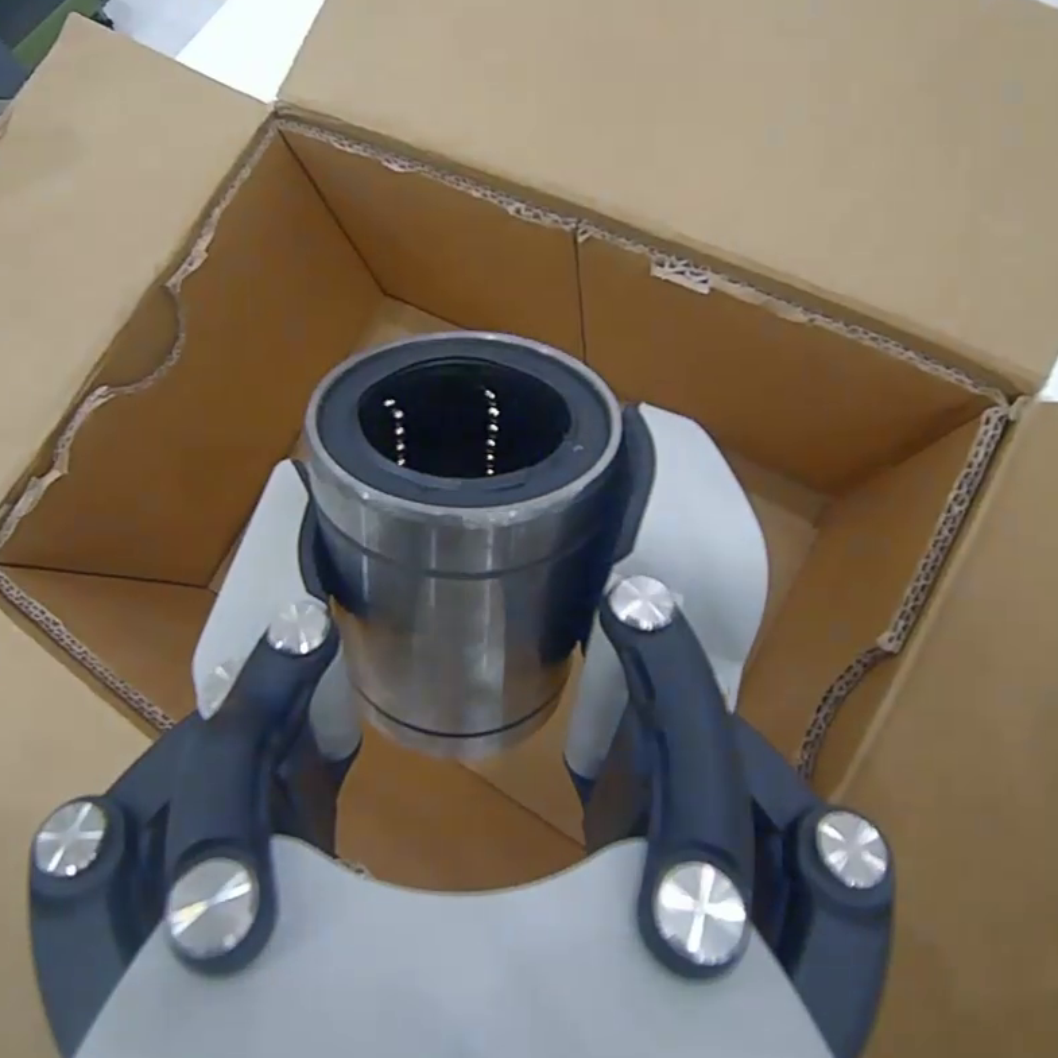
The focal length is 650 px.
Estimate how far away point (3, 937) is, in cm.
19.1
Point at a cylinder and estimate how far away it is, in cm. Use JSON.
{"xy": [448, 647], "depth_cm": 10.3}
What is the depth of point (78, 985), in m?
0.057
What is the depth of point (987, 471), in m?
0.186
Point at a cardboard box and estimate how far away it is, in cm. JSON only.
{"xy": [820, 197], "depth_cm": 20.1}
